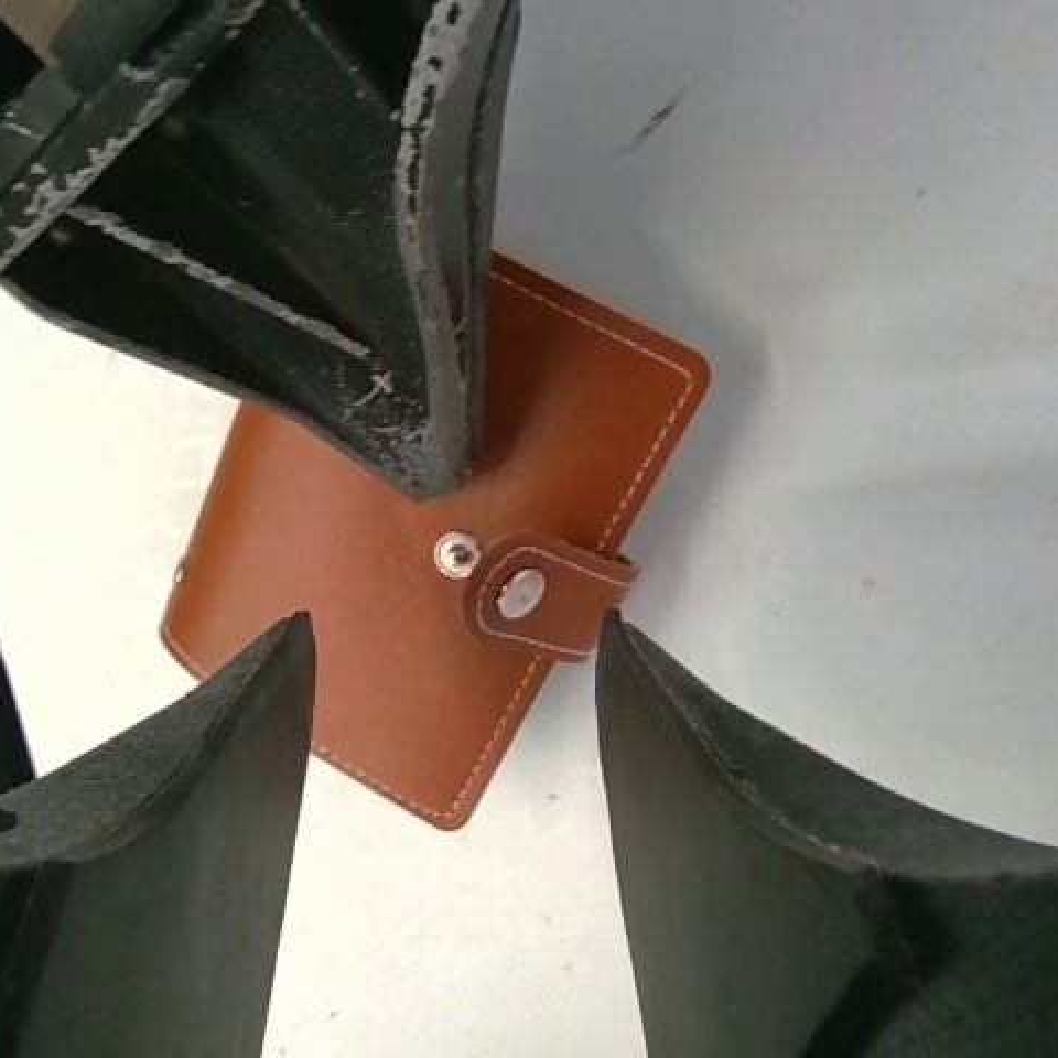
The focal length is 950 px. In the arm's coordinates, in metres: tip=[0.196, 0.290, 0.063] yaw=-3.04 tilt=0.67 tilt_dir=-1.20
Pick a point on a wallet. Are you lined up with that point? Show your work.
Wallet: pixel (457, 589)
Where the gripper would land if lowered vertically: (471, 604)
Error right in the picture ≈ -0.004 m
Error up in the picture ≈ -0.002 m
Picture right, in the arm's axes = (cos(yaw), sin(yaw)) = (cos(-3.04), sin(-3.04)) = (-0.995, -0.101)
Picture up, in the arm's axes = (-sin(yaw), cos(yaw)) = (0.101, -0.995)
Move = error right × picture right + error up × picture up = -0.004 × (-0.995, -0.101) + (-0.002) × (0.101, -0.995) = (0.004, 0.002) m
Target = tip + move = (0.196, 0.290) + (0.004, 0.002) = (0.200, 0.292) m
Distance to move = √(0.004² + 0.002²) = 0.004 m
Lined up (within 0.02 m)? 0.004 < 0.02, so yes
